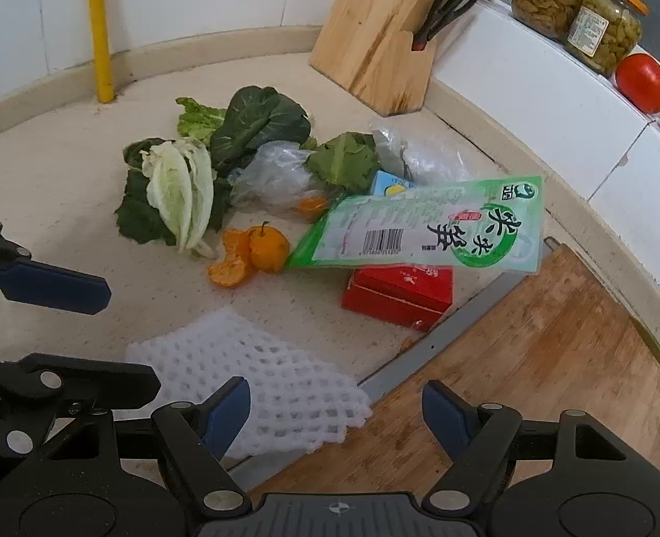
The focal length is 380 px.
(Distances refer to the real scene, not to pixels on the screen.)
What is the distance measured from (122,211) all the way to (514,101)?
0.426 metres

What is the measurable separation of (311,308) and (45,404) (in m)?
0.185

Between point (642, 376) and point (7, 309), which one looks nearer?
point (7, 309)

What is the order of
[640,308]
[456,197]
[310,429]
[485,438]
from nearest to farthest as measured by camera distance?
1. [485,438]
2. [310,429]
3. [456,197]
4. [640,308]

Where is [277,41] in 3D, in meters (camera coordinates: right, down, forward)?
(-0.076, -0.324, 0.477)

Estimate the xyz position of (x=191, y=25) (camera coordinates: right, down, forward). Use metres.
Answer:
(-0.174, -0.309, 0.392)

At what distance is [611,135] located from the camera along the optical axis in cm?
31.2

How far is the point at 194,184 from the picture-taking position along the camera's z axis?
0.251 m

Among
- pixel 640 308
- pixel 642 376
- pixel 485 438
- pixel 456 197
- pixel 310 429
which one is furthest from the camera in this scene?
pixel 640 308

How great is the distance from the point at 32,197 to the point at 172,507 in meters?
0.328

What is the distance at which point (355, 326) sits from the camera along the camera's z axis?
25.0 cm

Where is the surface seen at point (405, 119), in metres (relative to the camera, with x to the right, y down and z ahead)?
(0.091, -0.184, 0.442)

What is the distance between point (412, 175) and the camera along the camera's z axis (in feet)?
0.976

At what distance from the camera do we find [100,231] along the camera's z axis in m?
0.251

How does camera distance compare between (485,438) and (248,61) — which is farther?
(248,61)

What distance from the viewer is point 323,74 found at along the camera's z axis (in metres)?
0.470

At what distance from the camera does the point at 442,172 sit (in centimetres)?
29.4

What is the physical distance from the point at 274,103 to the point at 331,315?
164 millimetres

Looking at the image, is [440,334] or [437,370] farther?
[440,334]

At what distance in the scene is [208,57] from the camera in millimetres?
432

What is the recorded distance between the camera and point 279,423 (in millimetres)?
177

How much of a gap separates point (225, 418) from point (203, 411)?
10mm

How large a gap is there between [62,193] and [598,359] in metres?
0.464
